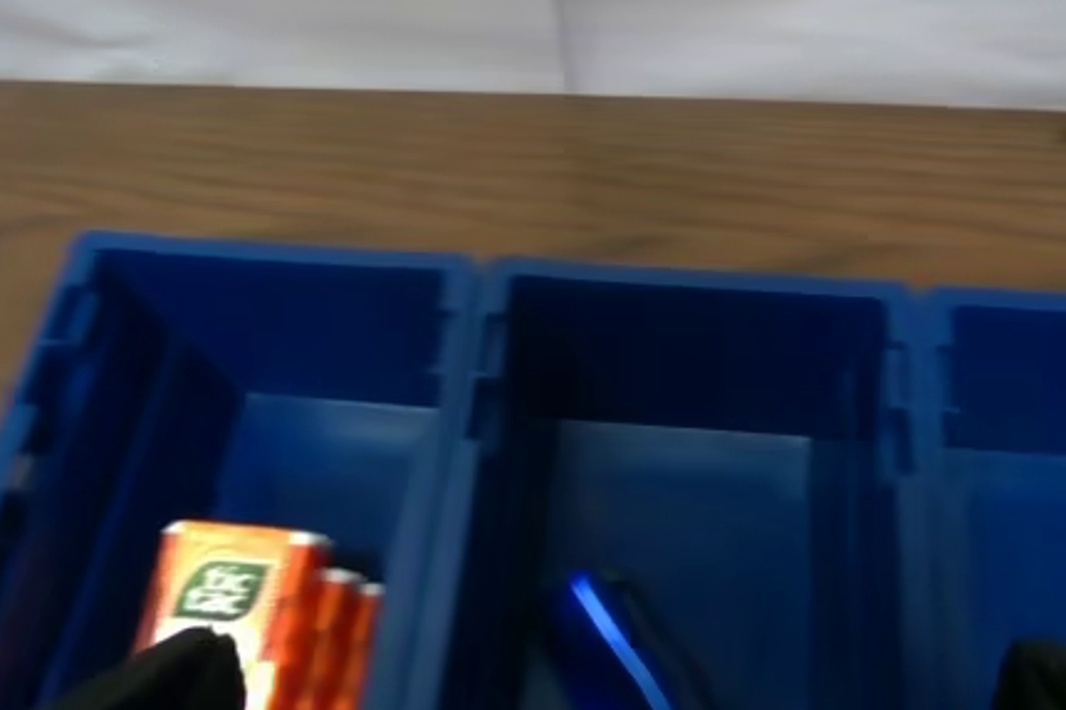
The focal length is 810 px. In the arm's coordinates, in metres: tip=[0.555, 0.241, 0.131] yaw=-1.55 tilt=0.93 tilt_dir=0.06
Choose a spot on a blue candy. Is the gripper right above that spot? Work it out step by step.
Blue candy: pixel (631, 654)
Spot straight below the gripper: (646, 695)
Error right in the picture ~ -0.003 m
Error up in the picture ~ 0.009 m
Picture right, in the arm's axes = (cos(yaw), sin(yaw)) = (cos(-1.55), sin(-1.55)) = (0.021, -1.000)
Picture up, in the arm's axes = (-sin(yaw), cos(yaw)) = (1.000, 0.021)
Move = error right * picture right + error up * picture up = -0.003 * (0.021, -1.000) + 0.009 * (1.000, 0.021) = (0.009, 0.003) m
Goal = tip + move = (0.555, 0.241) + (0.009, 0.003) = (0.564, 0.244) m
Distance to move = sqrt(0.009**2 + 0.003**2) = 0.009 m
Lined up (within 0.02 m)? 0.009 < 0.02, so yes
